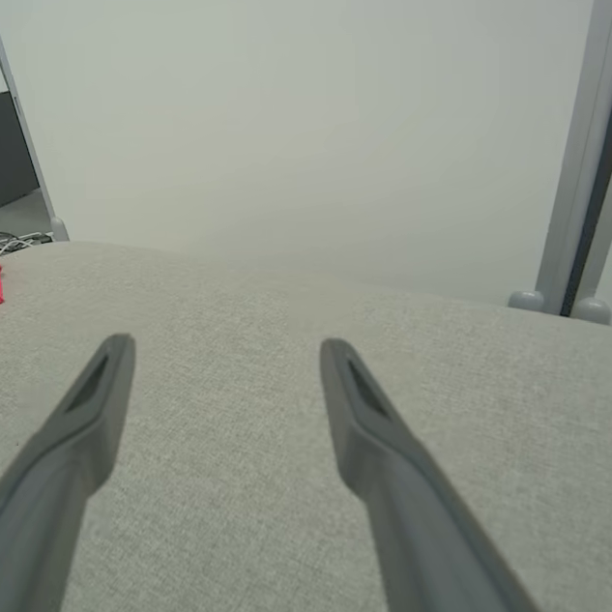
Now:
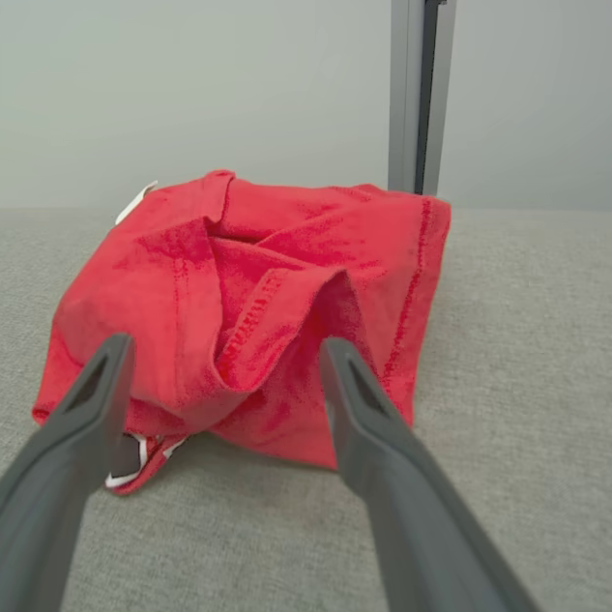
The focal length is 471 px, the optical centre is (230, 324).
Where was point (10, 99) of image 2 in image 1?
[151, 137]
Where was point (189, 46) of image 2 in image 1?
[341, 110]
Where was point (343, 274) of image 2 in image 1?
moved
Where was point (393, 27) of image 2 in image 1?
[574, 116]
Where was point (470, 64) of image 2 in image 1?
out of view
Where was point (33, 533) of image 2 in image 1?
on the gripper
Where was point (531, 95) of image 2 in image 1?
out of view
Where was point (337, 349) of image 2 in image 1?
on the gripper
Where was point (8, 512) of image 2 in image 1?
on the gripper
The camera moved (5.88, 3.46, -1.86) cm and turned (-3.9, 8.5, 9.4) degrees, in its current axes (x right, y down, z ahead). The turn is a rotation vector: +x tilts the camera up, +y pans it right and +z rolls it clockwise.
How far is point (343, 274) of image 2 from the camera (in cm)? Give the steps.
Same point in image 1: it moved, so can't triangulate
Depth by eye: about 13.8 cm
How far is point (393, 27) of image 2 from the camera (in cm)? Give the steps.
Same point in image 1: (574, 116)
Lens distortion: too large to triangulate
Depth by eye: about 52.3 cm
